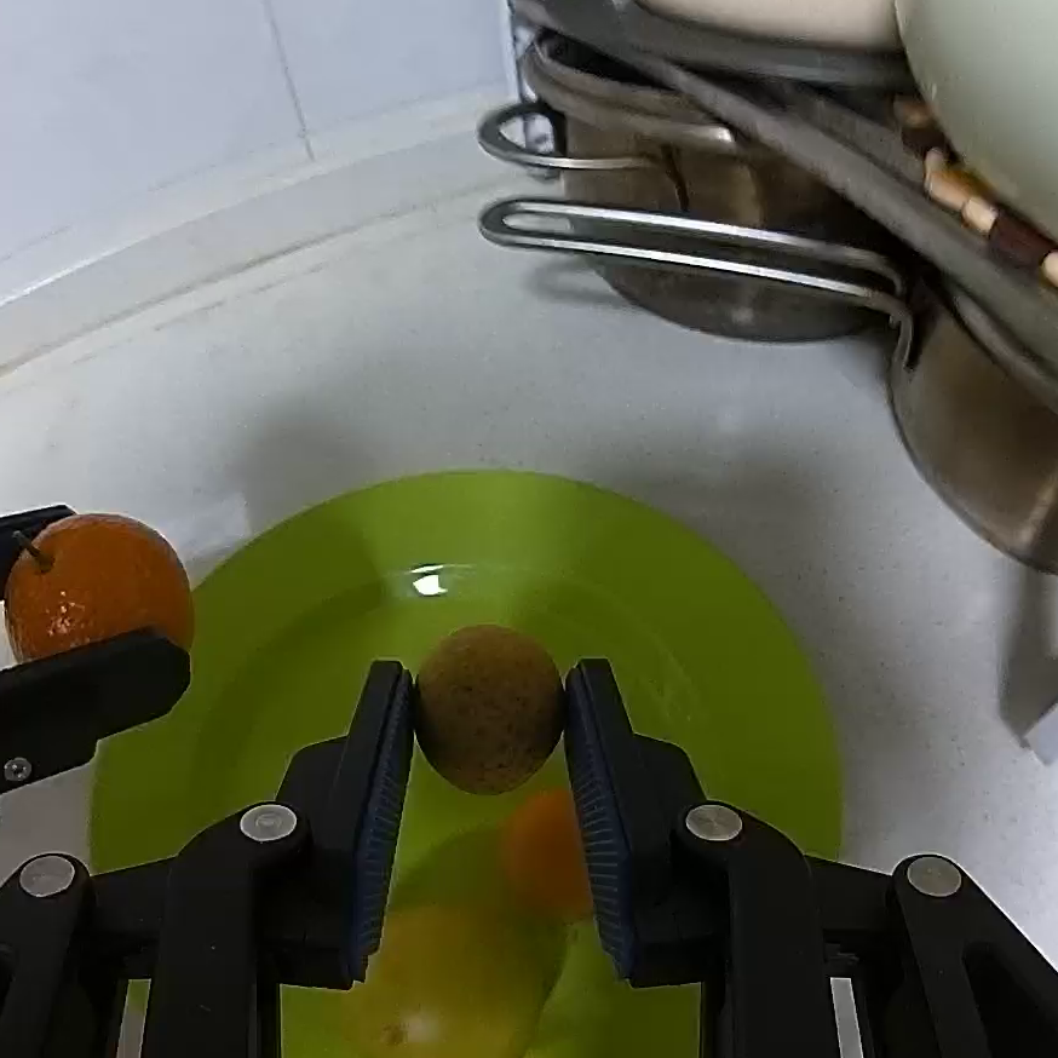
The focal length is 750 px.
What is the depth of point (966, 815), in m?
0.174
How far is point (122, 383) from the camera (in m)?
0.360
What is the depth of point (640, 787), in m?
0.085
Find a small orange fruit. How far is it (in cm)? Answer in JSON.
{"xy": [545, 854], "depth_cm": 16.3}
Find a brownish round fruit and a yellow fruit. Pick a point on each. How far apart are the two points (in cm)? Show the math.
Brownish round fruit: at (490, 711), depth ≈ 10.9 cm
Yellow fruit: at (446, 999), depth ≈ 12.6 cm
Gap in the image plane ≈ 7.2 cm
Depth gap = 12.6 - 10.9 = 1.7 cm
Straight-line distance = √(gap in the image plane² + depth gap²) = √(7.2² + 1.7²) = 7.4 cm
